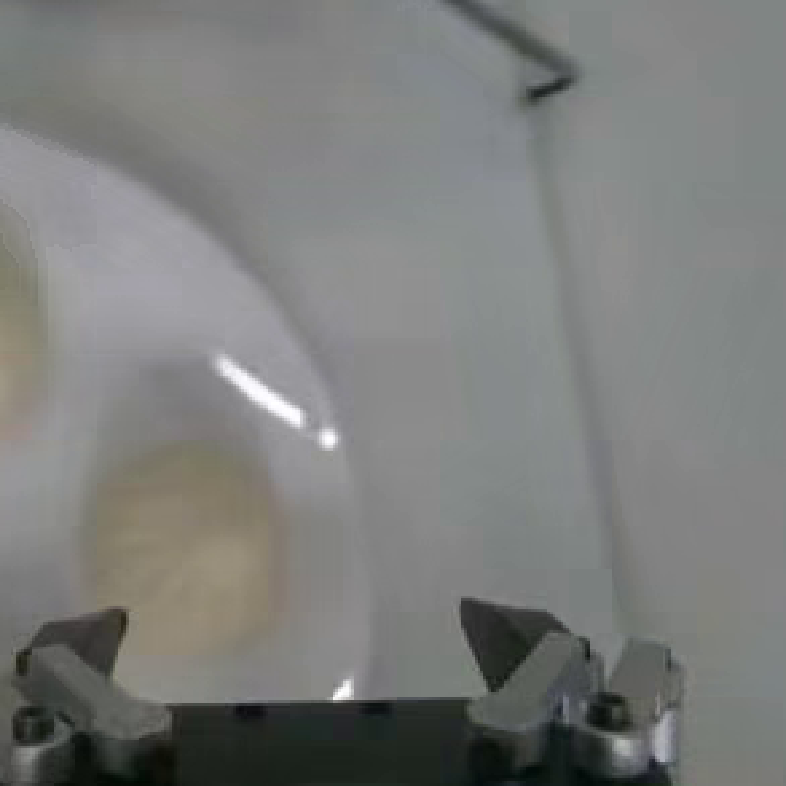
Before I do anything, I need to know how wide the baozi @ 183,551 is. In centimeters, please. around 8.2 centimeters
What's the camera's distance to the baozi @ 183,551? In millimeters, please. around 358 millimeters
